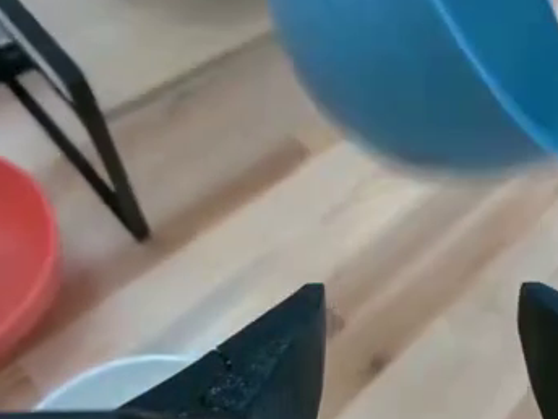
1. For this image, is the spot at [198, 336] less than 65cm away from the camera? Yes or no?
yes
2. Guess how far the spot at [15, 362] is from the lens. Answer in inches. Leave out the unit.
15.4
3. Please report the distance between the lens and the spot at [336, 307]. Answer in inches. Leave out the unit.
16.3
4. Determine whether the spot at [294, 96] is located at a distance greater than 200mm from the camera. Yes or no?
yes
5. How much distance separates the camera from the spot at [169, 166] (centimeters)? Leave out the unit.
47.5
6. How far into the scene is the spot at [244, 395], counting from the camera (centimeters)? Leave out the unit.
6.3
